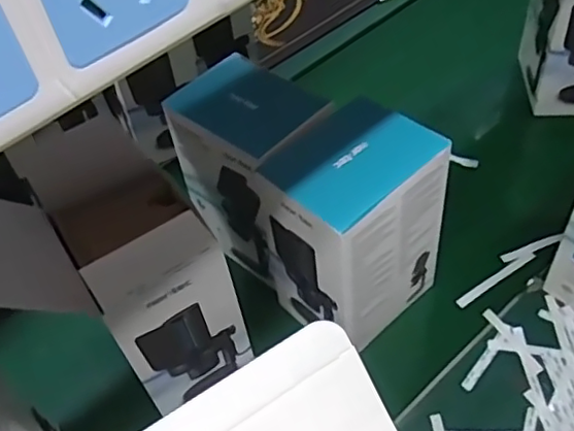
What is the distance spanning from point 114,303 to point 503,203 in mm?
725

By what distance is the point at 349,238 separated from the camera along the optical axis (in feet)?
1.748

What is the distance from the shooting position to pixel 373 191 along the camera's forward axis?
55.4 cm

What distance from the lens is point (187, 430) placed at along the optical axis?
32.6cm

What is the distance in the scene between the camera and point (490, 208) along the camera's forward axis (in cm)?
102.1

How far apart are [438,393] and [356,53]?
72.9cm

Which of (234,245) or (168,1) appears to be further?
(234,245)

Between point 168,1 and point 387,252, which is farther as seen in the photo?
point 387,252

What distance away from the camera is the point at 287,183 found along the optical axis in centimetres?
57.1

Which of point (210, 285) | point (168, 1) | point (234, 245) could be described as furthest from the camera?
point (234, 245)

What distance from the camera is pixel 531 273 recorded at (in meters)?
0.753

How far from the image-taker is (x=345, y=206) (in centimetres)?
54.3

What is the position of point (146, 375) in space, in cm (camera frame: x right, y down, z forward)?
(-13.4, 15.3, 58.3)

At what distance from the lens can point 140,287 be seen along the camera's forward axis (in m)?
0.493

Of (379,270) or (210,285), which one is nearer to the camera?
(210,285)

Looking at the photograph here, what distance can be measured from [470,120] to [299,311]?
2.086 ft

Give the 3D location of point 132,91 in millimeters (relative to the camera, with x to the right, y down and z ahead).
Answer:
(-211, -169, 830)

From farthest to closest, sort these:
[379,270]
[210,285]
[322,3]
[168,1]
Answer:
[322,3]
[379,270]
[210,285]
[168,1]

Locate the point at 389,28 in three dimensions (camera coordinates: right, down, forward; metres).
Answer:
(0.194, -0.357, 1.185)

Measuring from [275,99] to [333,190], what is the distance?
14.1 cm

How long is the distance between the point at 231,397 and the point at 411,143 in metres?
0.327

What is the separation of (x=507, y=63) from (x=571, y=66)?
32.0cm

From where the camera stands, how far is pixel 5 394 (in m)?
0.537
